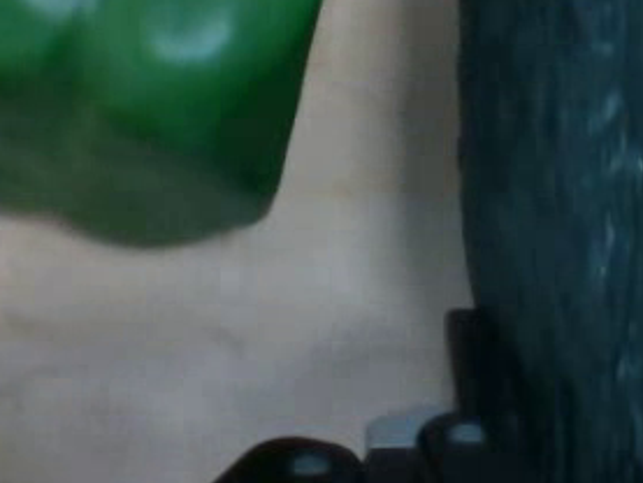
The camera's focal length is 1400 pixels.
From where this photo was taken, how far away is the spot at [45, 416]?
0.234 m
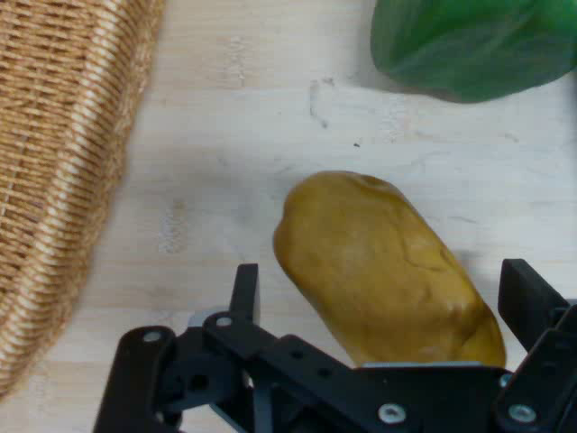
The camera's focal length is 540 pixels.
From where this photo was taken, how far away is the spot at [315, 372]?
0.108 m
